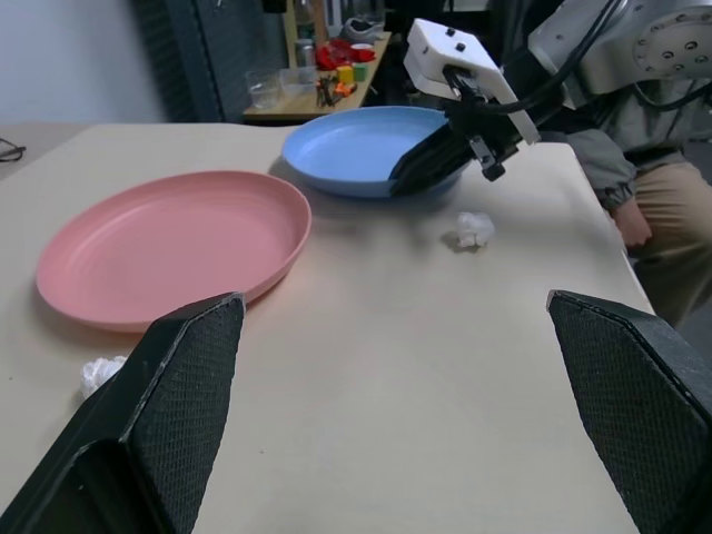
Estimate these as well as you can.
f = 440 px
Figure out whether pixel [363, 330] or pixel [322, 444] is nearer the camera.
pixel [322, 444]
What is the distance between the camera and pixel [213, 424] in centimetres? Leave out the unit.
8.0
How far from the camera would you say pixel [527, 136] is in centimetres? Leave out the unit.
31.3
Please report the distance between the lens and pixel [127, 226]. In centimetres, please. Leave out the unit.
35.8
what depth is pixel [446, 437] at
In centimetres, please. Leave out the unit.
20.6
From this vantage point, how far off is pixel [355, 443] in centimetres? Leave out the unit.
20.7
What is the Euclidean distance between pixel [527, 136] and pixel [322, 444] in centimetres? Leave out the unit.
24.9
